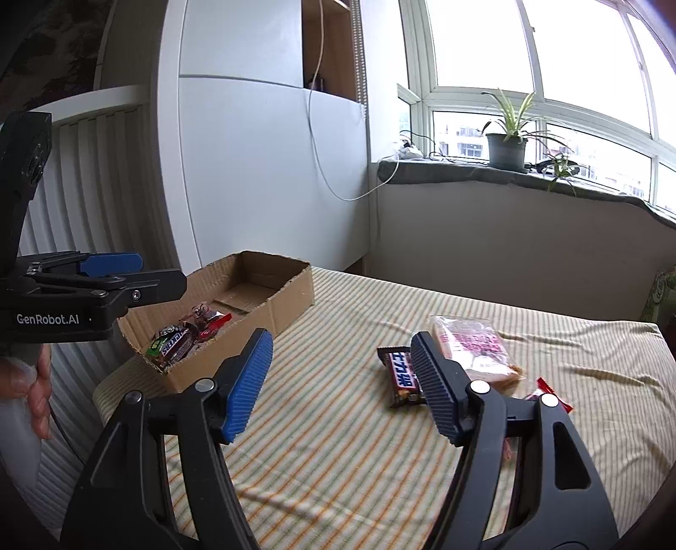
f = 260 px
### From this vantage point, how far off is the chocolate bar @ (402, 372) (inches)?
9.1 in.

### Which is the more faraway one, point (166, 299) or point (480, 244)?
Point (480, 244).

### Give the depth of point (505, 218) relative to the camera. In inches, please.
24.4 in.

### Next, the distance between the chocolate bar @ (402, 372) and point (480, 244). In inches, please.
23.8 in.

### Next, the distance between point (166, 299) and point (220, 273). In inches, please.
12.1 in.

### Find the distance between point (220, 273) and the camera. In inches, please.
16.2 in.

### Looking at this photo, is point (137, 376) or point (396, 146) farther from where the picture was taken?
Point (396, 146).

